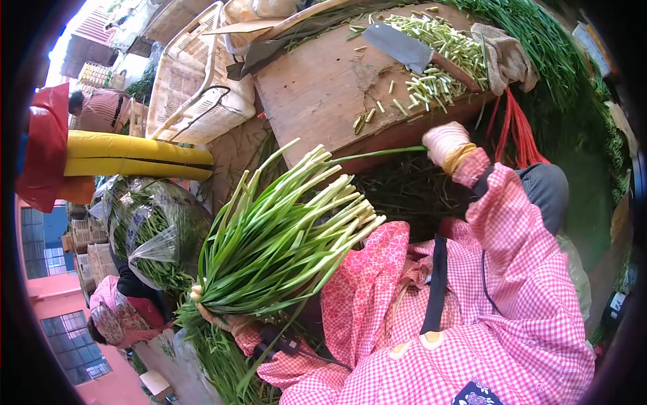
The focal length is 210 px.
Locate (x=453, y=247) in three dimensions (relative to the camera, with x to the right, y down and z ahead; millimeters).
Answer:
(251, 89, 361)

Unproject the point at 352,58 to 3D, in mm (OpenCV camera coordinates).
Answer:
(53, -350, 410)

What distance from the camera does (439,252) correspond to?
347 millimetres

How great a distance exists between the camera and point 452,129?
0.288m

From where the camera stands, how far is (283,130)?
463mm

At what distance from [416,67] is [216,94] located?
63.3cm

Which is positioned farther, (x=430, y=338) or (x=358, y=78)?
(x=358, y=78)

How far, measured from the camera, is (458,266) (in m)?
0.308

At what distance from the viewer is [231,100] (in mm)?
651

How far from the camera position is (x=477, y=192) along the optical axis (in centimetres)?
24.1

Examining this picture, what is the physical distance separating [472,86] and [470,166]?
228 mm

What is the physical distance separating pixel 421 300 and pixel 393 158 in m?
0.482

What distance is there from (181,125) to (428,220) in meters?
0.971

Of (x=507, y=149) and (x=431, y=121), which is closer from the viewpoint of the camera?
(x=431, y=121)

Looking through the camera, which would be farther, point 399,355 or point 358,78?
point 358,78

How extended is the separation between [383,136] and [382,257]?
0.256 meters

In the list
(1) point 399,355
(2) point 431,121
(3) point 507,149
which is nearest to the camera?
(1) point 399,355

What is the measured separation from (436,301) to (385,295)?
0.285 feet

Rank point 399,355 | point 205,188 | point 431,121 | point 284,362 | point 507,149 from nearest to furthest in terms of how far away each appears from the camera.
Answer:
1. point 399,355
2. point 284,362
3. point 431,121
4. point 507,149
5. point 205,188

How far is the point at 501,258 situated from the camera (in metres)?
0.221

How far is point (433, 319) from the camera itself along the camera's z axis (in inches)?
9.91

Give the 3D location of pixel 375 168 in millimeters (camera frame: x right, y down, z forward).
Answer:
(150, -116, 676)

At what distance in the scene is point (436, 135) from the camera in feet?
0.981
